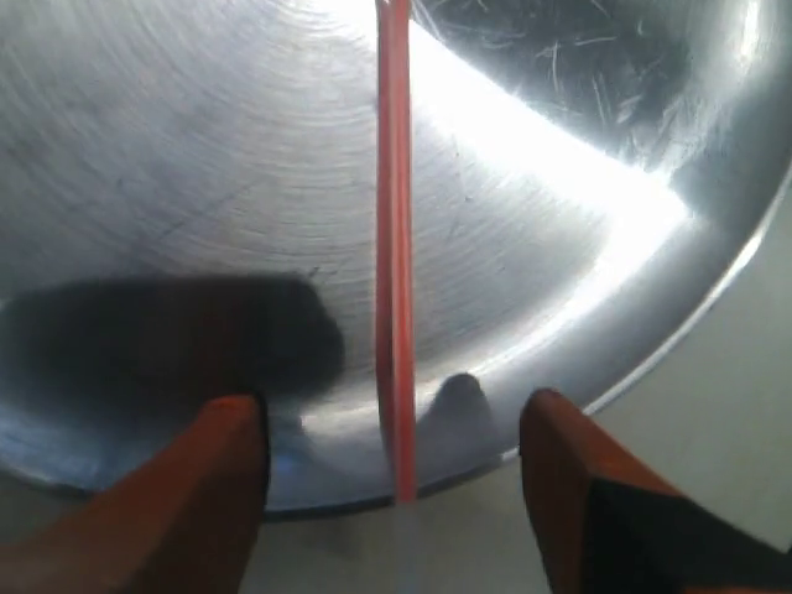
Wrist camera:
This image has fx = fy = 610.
Q1. Is the gripper more to the left than the shiny plate at x=186, y=175 is?
A1. nope

Q2. Robot, is the stick at x=392, y=248 under 8 centimeters from your finger tips?
A2. yep

Q3. Along the tool's pointing axis, how far past the tip is the shiny plate at x=186, y=175? (in centimetres)
A3. 3.2 centimeters more.

